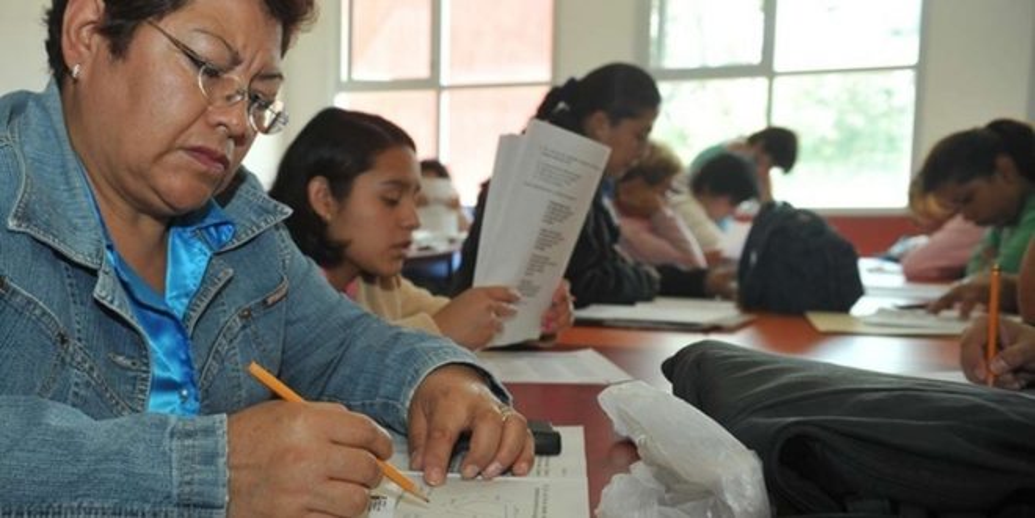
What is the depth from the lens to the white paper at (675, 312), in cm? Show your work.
Edge pixels: (577, 310), (753, 318)
Real size across the view ≈ 37.6 cm
Apparent size = sqrt((753 - 577)^2 + (318 - 310)^2) = 176 px
Focal length ≈ 910 px
Distance from the camera = focal length * real size / apparent size = 910 * 37.6 / 176 = 194.4 cm
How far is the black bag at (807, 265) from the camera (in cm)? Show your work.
Edge pixels: (737, 266), (859, 266)
Real size across the view ≈ 29.2 cm
Apparent size = 859 - 737 = 122 px
Distance from the camera = focal length * real size / apparent size = 910 * 29.2 / 122 = 217.8 cm
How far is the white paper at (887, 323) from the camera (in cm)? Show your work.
Edge pixels: (807, 319), (968, 324)
Real size across the view ≈ 34.8 cm
Apparent size = sqrt((968 - 807)^2 + (324 - 319)^2) = 161 px
Distance from the camera = focal length * real size / apparent size = 910 * 34.8 / 161 = 196.7 cm
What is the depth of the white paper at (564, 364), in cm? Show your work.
Edge pixels: (484, 366), (619, 367)
Real size across the view ≈ 20.1 cm
Apparent size = sqrt((619 - 484)^2 + (367 - 366)^2) = 135 px
Distance from the camera = focal length * real size / apparent size = 910 * 20.1 / 135 = 135.5 cm
